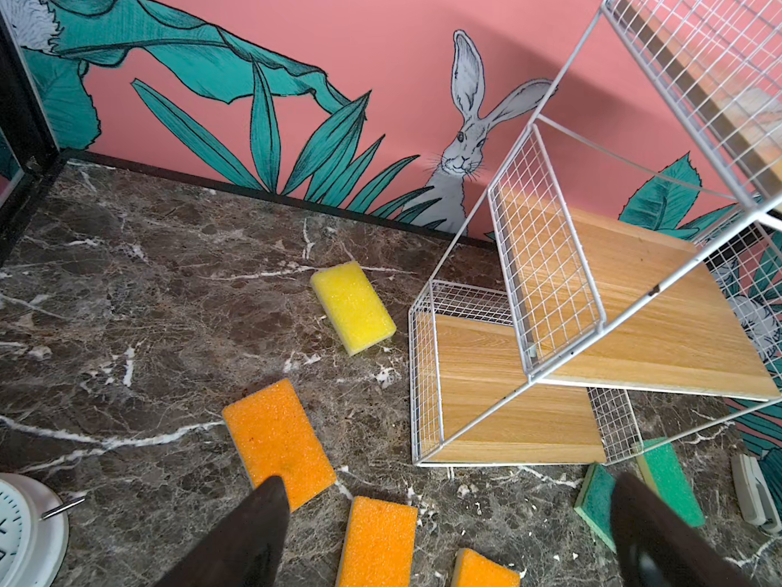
jaw tip to the orange sponge at (280, 447) distance: 35 centimeters
